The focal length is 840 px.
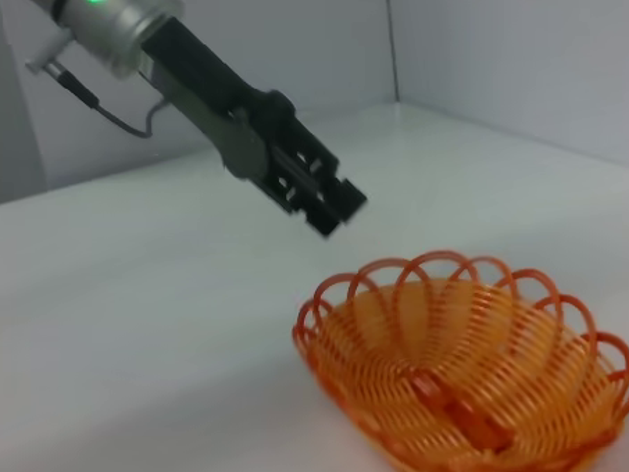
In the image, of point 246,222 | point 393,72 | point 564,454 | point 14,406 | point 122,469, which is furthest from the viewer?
point 393,72

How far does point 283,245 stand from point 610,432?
337 millimetres

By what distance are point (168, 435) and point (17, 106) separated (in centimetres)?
85.5

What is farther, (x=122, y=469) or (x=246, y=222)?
(x=246, y=222)

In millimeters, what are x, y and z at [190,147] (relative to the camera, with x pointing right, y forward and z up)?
(-132, 887, 94)

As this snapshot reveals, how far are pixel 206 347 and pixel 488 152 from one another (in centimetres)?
35.7

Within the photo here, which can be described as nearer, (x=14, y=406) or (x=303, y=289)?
(x=14, y=406)

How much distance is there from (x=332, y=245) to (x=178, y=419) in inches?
8.23

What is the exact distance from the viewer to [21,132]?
45.86 inches

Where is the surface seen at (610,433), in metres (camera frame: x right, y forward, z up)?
(0.103, 0.304, -0.069)

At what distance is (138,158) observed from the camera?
0.871m

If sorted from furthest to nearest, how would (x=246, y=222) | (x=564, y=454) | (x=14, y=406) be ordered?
(x=246, y=222), (x=14, y=406), (x=564, y=454)

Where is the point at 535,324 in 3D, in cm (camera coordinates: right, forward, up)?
(10.3, 40.3, -4.1)

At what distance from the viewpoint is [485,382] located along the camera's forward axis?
0.403 m

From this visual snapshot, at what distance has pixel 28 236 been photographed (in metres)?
0.717

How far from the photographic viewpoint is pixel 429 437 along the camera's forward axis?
379mm

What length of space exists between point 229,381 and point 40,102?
48.1 cm

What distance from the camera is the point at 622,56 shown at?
62.6 cm

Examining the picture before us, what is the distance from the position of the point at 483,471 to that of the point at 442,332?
0.129 m

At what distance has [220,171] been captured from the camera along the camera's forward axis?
2.643 feet

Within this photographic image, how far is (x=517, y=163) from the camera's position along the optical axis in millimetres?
701

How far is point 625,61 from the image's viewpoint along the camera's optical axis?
2.050 ft

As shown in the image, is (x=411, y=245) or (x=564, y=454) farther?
(x=411, y=245)
